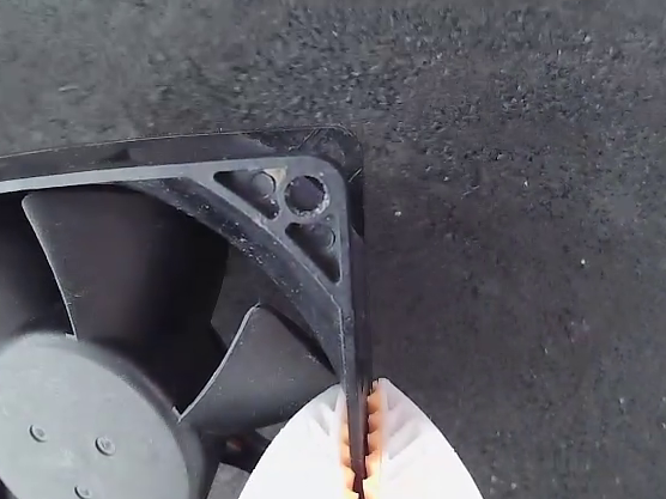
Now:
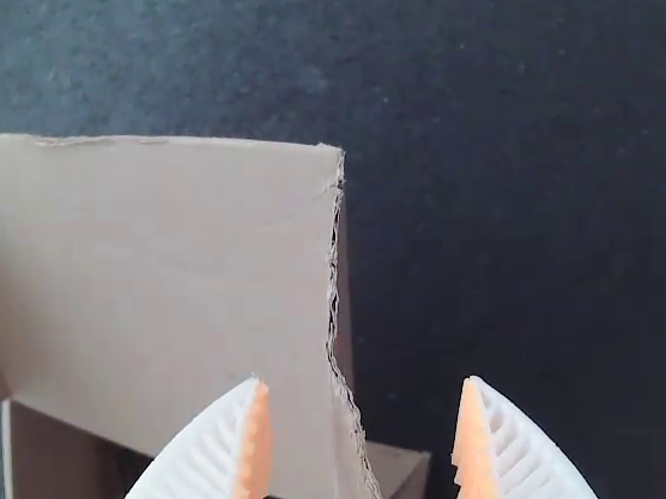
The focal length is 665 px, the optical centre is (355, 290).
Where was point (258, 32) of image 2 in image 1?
out of view
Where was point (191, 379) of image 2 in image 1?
out of view
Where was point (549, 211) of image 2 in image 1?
out of view
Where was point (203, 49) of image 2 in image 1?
out of view
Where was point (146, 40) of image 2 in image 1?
out of view
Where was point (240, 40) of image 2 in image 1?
out of view
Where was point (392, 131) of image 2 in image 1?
out of view
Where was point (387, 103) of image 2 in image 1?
out of view
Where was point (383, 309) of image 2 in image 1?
out of view
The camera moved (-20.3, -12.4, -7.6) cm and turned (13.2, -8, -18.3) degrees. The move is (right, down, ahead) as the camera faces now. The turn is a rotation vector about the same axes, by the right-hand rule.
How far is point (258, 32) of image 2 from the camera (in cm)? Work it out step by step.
In image 1: out of view, so can't triangulate
Depth ≈ 31.1 cm
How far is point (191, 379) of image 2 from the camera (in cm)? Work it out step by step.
In image 1: out of view, so can't triangulate
Depth ≈ 19.2 cm
